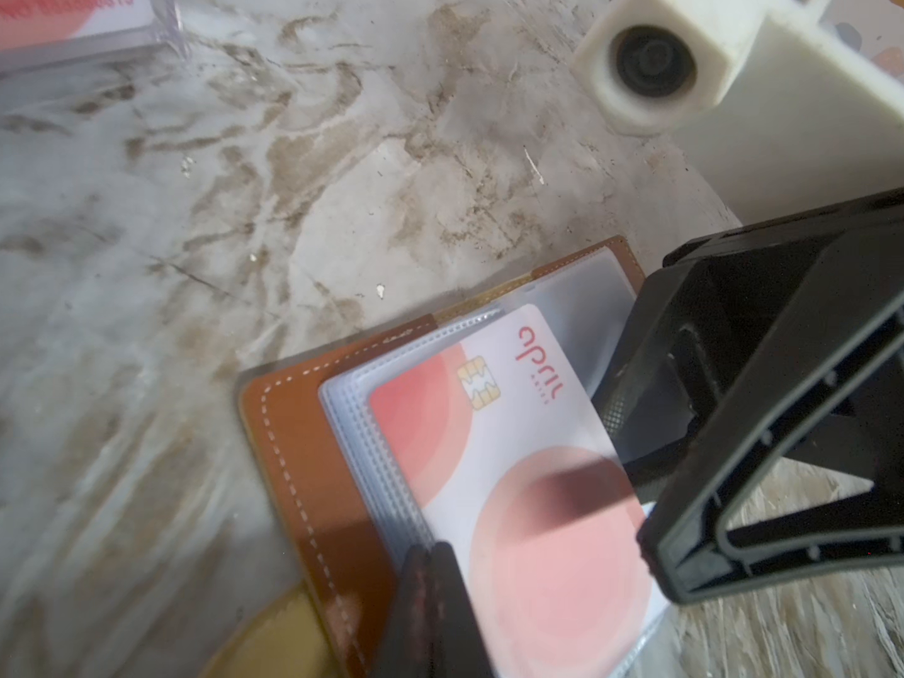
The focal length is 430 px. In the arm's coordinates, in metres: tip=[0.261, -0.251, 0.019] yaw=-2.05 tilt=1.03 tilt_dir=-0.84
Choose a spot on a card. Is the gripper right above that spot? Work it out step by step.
Card: at (525, 469)
Where the gripper would land: (400, 576)
Gap right in the image ≈ 0.023 m
Gap up in the image ≈ 0.022 m
Image right, in the arm's axes = (cos(yaw), sin(yaw)) = (cos(-2.05), sin(-2.05)) = (-0.461, -0.887)
Image up, in the arm's axes = (-sin(yaw), cos(yaw)) = (0.887, -0.461)
Move = gap right × image right + gap up × image up = 0.023 × (-0.461, -0.887) + 0.022 × (0.887, -0.461) = (0.009, -0.031) m
Goal = tip + move = (0.261, -0.251) + (0.009, -0.031) = (0.270, -0.282) m
Distance to move = √(0.009² + (-0.031)²) = 0.032 m
Lined up (within 0.02 m)? 0.032 ≥ 0.02, so no
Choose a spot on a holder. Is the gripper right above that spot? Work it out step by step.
Holder: at (303, 444)
Where the gripper would land: (400, 576)
Gap right in the image ≈ -0.028 m
Gap up in the image ≈ 0.026 m
Image right, in the arm's axes = (cos(yaw), sin(yaw)) = (cos(-2.05), sin(-2.05)) = (-0.461, -0.887)
Image up, in the arm's axes = (-sin(yaw), cos(yaw)) = (0.887, -0.461)
Move = gap right × image right + gap up × image up = -0.028 × (-0.461, -0.887) + 0.026 × (0.887, -0.461) = (0.036, 0.013) m
Goal = tip + move = (0.261, -0.251) + (0.036, 0.013) = (0.297, -0.238) m
Distance to move = √(0.036² + 0.013²) = 0.038 m
Lined up (within 0.02 m)? 0.038 ≥ 0.02, so no
